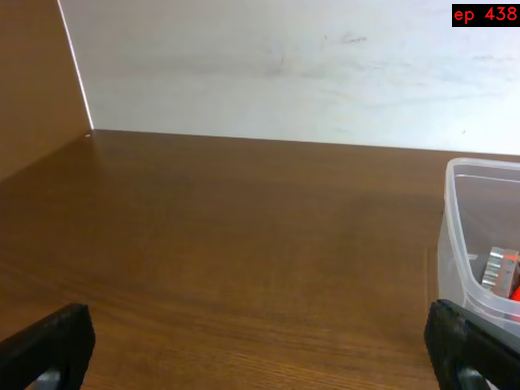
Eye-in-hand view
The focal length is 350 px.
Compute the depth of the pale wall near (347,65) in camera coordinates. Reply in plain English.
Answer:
Estimated at 21.6 inches.
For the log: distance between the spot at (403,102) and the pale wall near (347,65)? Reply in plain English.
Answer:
About 4.2 inches, straight-line.
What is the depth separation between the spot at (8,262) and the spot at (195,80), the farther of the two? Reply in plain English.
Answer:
Estimated 9.3 inches.
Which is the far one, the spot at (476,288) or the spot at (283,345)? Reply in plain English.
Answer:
The spot at (283,345) is more distant.
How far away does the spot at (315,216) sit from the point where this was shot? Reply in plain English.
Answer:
Approximately 17.2 inches.
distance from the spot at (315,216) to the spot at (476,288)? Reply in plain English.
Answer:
About 9.6 inches, straight-line.
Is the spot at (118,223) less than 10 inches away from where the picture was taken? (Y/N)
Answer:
N
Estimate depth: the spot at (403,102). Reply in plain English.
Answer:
Roughly 21.9 inches.
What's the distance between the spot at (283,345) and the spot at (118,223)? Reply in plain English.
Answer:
The distance is about 10.7 inches.
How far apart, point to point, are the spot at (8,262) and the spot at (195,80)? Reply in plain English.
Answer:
Estimated: 15.9 inches.
